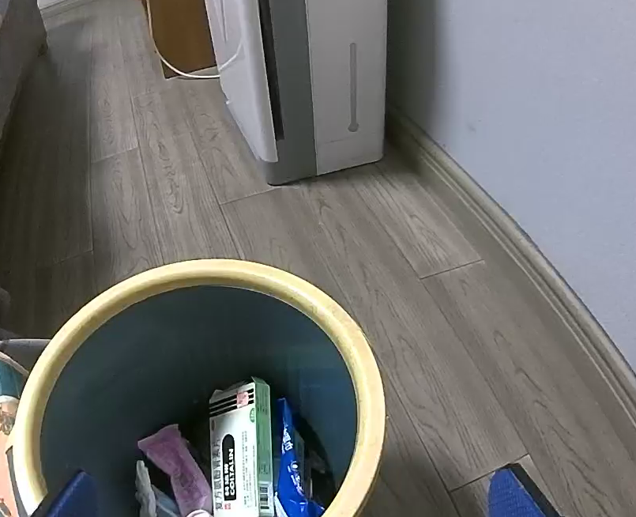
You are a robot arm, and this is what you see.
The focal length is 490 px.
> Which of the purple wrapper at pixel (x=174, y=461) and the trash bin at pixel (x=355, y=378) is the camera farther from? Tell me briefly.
The purple wrapper sits farther back.
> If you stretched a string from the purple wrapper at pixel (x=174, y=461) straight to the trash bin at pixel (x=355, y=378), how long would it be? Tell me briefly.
My estimate is 243 millimetres.
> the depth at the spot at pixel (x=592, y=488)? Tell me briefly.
I'd estimate 482 millimetres.
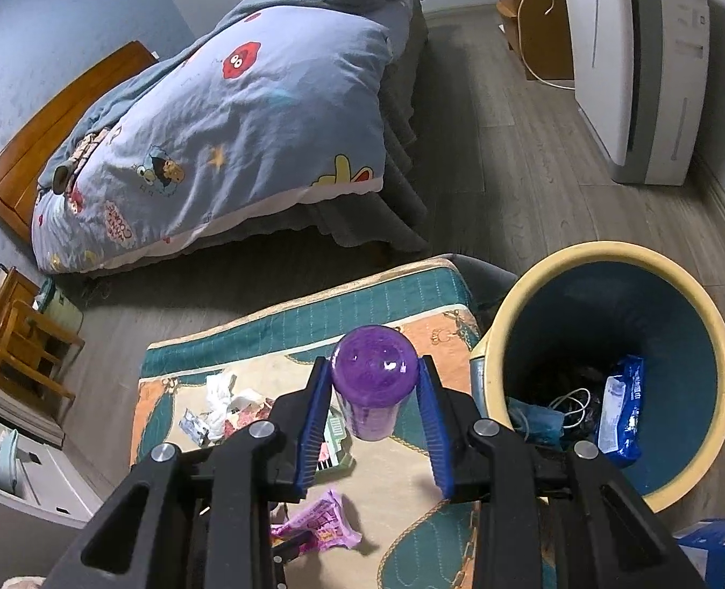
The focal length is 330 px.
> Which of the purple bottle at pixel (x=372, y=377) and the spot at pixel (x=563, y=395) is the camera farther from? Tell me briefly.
The spot at pixel (x=563, y=395) sits farther back.
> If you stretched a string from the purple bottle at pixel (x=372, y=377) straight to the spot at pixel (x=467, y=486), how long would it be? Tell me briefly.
My estimate is 55 millimetres.
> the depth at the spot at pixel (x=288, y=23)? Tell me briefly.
I'd estimate 372 millimetres.
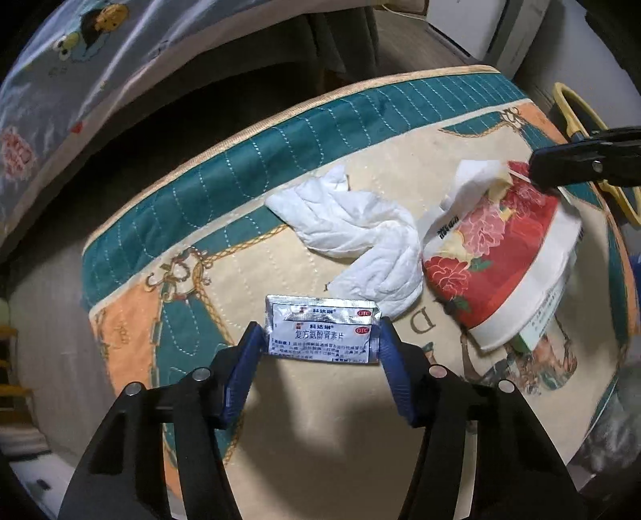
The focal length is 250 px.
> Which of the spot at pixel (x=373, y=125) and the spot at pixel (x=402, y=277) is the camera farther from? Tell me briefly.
The spot at pixel (x=373, y=125) sits farther back.
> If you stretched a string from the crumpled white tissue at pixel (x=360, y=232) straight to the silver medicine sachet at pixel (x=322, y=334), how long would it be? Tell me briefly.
My estimate is 55 millimetres.
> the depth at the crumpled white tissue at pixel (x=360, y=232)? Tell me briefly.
I'd estimate 127 millimetres.
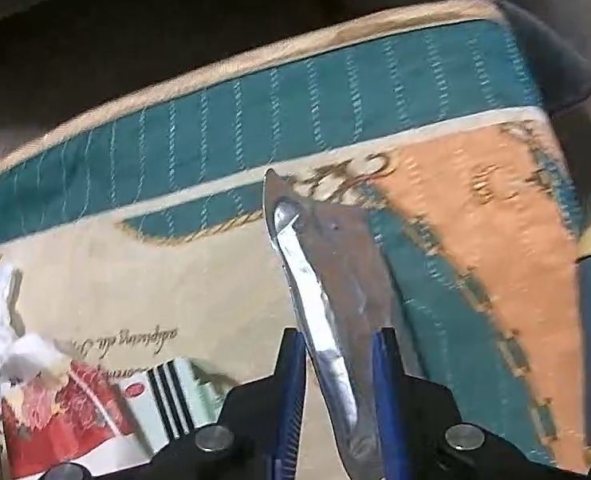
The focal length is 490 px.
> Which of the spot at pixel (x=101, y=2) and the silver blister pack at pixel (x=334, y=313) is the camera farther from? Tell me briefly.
The spot at pixel (x=101, y=2) sits farther back.
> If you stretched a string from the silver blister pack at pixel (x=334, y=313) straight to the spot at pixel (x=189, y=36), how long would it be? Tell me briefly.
My estimate is 548 millimetres.
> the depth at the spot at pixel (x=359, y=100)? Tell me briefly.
I'd estimate 211 millimetres.
